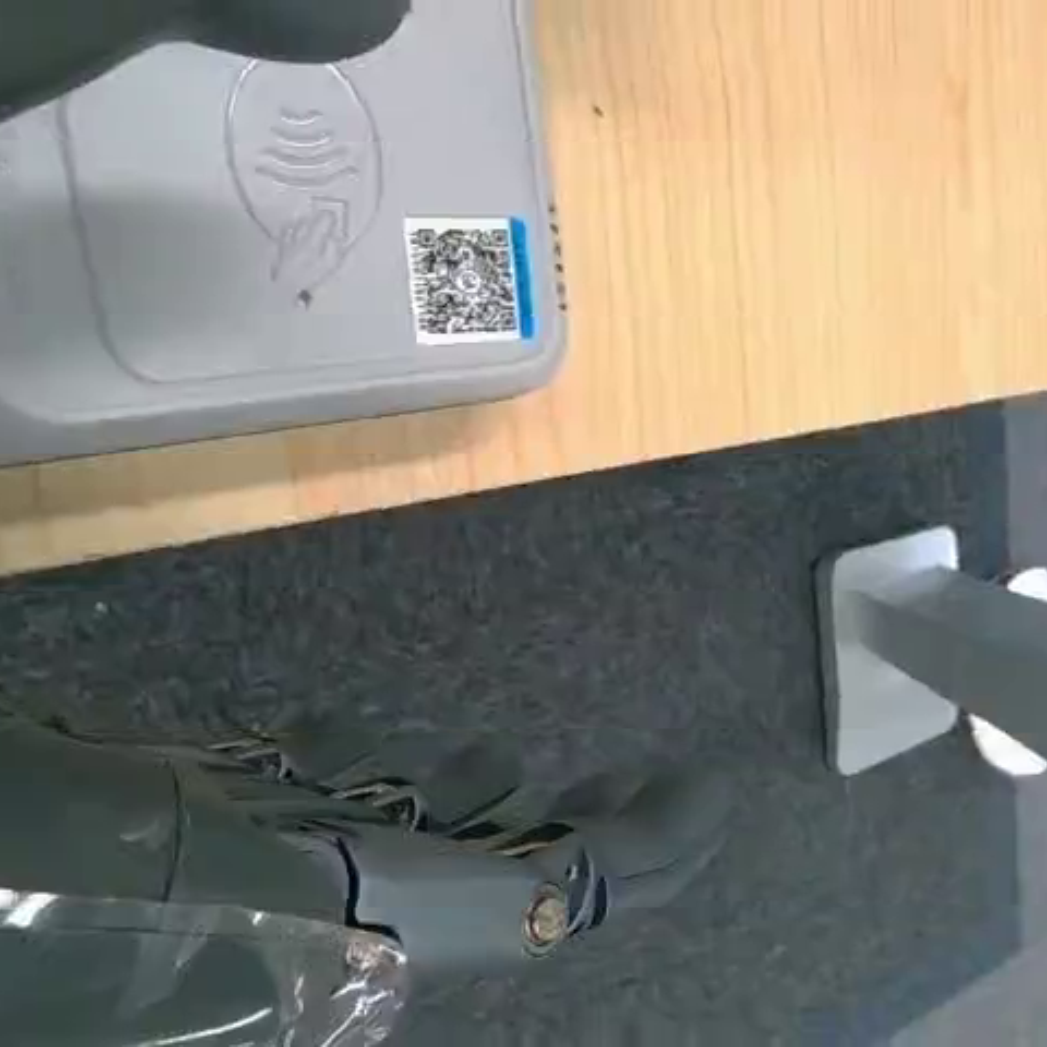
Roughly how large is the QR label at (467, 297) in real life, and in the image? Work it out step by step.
Actual size ≈ 2.2 cm
Endpoints: (464, 219), (469, 341)
Size in pixels = √((469 - 464)² + (341 - 219)²) = 122 px
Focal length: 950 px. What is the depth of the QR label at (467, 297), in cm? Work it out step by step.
Distance = focal length · actual size / size in pixels = 950 · 2.2 / 122 = 17.1 cm
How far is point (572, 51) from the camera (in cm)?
21.4
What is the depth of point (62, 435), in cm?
14.3
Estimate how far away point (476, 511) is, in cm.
107.6
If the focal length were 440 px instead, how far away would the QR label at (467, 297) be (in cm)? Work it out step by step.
Distance = focal length · actual size / size in pixels = 440 · 2.2 / 122 = 7.9 cm
